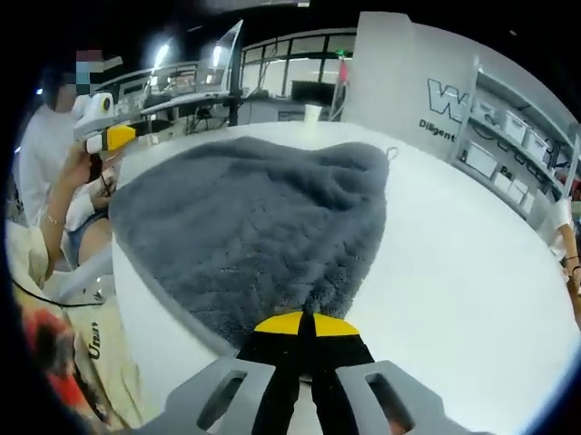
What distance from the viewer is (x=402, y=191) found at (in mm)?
306

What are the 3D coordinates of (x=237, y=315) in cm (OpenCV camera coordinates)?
(-4.0, 5.7, 10.6)

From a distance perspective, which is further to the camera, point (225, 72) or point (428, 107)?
point (428, 107)

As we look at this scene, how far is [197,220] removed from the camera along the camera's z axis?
6.71 inches

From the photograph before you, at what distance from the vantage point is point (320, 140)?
0.494 meters

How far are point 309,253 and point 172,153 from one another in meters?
0.401

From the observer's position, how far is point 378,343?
10.4 centimetres

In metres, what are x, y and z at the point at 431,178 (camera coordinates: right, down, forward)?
(0.357, -0.129, 0.424)

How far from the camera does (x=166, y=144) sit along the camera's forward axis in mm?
403

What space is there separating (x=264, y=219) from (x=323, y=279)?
81 millimetres

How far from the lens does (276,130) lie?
54.2 centimetres

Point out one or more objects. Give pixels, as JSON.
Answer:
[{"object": "table", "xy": [472, 273]}]

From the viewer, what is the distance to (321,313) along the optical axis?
11.2cm

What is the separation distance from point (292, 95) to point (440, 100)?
8.809 feet

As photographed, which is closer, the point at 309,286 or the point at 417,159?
the point at 309,286

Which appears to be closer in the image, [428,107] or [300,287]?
[300,287]

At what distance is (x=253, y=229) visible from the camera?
6.60 inches

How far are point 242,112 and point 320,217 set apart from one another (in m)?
2.601
